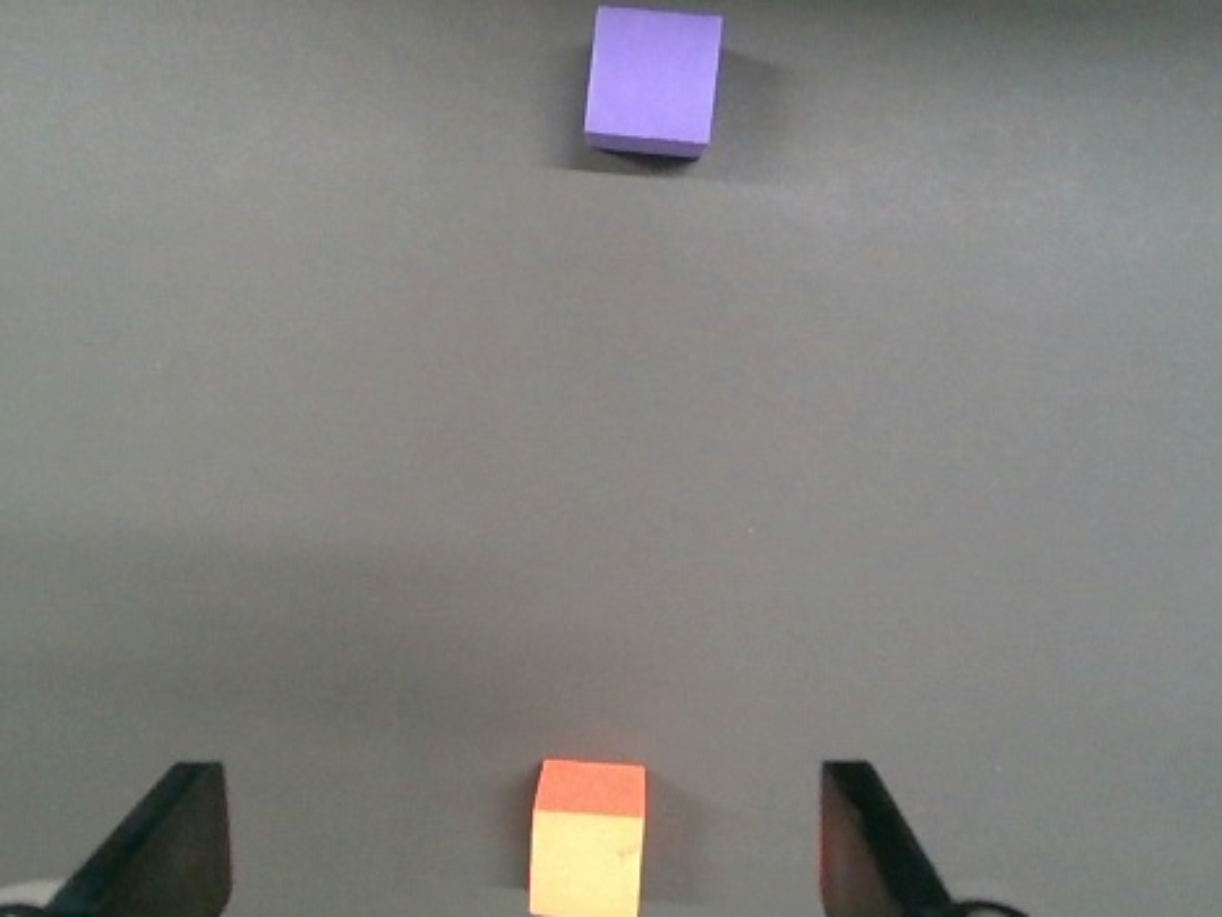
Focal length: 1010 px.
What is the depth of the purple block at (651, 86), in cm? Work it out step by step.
True size ≈ 6.6 cm
Edge pixels: (645, 151), (660, 11)
Size in pixels = √((660 − 645)² + (151 − 11)²) = 141 px
Distance from the camera = focal length × true size ÷ size in pixels = 1010 × 6.6 ÷ 141 = 47.3 cm
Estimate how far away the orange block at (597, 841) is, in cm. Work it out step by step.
True size ≈ 5.8 cm
Edge pixels: (534, 837), (641, 844)
Size in pixels = √((641 − 534)² + (844 − 837)²) = 107 px
Distance from the camera = focal length × true size ÷ size in pixels = 1010 × 5.8 ÷ 107 = 54.7 cm
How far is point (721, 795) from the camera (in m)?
0.598
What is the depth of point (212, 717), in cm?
61.2
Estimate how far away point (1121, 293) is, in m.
0.543
